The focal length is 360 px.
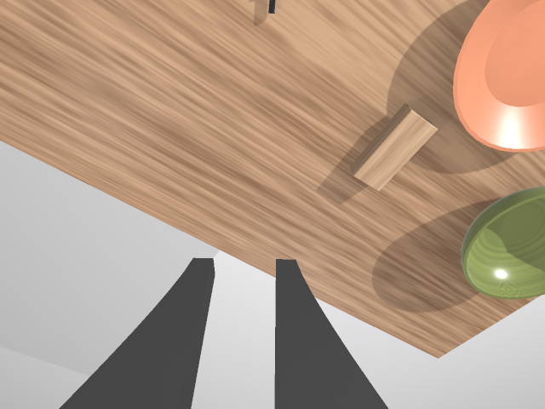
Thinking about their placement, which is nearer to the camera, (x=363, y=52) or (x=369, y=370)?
(x=363, y=52)

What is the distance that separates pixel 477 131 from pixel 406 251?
0.149 meters

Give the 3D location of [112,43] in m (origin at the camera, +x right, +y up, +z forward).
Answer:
(-0.121, 0.122, 0.272)

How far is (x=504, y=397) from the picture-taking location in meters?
2.144

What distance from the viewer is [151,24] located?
264 millimetres

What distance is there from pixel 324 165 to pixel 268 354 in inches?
71.00

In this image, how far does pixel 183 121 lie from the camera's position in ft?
1.004

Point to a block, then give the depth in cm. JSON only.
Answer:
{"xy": [392, 147], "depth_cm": 29.8}

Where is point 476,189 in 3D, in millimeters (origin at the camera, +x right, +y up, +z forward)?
(194, 14, 342)

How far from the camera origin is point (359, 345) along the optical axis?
6.136 feet

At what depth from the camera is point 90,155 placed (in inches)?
12.79

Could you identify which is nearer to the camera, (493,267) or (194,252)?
(493,267)

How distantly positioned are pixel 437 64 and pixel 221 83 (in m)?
0.169

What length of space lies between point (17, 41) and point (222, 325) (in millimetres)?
1679

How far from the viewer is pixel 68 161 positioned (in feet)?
1.078

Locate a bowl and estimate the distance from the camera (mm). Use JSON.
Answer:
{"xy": [507, 247], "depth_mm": 376}

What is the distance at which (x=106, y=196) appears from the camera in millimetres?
1363

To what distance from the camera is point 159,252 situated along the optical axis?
1520 mm

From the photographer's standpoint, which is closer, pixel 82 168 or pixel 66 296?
pixel 82 168
